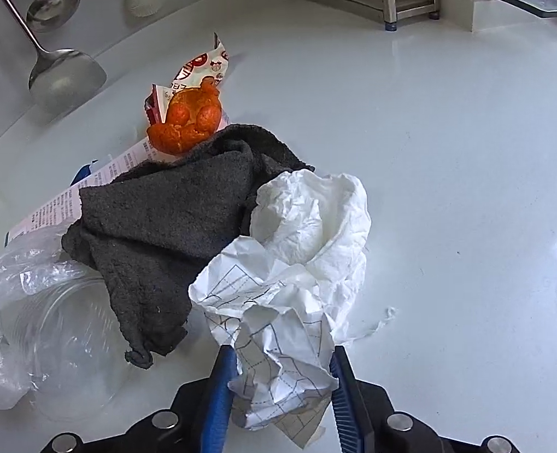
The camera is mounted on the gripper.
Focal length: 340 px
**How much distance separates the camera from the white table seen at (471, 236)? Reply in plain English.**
I'd estimate 15.6 centimetres.

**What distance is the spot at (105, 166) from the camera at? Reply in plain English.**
About 21.4 centimetres.

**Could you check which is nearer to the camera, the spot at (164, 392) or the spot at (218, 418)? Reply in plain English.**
The closer one is the spot at (218, 418).

